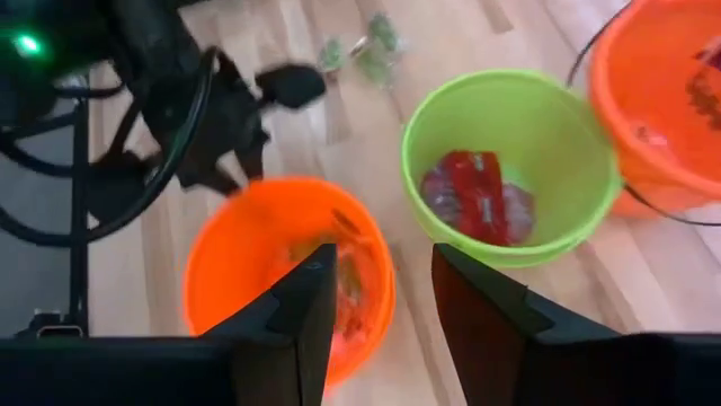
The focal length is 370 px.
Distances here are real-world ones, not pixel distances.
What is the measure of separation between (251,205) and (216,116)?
0.313 feet

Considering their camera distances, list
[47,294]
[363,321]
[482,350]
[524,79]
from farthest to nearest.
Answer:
[47,294] → [363,321] → [524,79] → [482,350]

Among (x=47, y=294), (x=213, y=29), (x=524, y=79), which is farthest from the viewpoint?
(x=213, y=29)

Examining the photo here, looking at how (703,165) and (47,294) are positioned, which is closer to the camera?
(703,165)

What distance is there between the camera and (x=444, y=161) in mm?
366

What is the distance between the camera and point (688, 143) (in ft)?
1.107

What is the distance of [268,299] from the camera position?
70mm

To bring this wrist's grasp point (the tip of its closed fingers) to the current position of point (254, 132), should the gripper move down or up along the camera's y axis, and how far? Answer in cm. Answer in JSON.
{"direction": "up", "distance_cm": 6.9}

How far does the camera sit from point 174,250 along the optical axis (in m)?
0.388

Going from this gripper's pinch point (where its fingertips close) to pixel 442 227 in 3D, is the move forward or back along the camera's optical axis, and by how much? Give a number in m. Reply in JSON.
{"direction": "forward", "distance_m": 0.138}

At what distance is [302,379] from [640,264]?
38.0 cm

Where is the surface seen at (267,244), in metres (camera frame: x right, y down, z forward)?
(-0.086, 0.039, 0.341)

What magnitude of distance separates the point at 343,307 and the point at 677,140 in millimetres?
352

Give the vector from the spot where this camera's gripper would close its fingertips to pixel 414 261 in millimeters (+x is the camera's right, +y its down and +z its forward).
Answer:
(42, 39, 248)

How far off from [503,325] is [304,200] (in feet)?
0.836

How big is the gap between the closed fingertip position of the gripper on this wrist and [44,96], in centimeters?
20.4

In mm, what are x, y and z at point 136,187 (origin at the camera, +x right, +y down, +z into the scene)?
(-150, -10, 244)

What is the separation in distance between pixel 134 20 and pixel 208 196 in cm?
22.0

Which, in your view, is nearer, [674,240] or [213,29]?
[674,240]

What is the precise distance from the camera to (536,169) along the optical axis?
0.344m

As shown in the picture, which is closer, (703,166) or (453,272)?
(453,272)

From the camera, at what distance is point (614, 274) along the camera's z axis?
332 millimetres

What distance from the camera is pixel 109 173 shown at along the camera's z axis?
24.1 cm

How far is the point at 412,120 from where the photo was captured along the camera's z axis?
0.911 feet

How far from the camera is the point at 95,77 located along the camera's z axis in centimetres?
48.6

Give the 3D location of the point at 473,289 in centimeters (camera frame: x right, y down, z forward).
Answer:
(2.4, 1.9, 7.8)

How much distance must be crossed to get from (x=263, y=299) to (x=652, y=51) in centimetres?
38.2
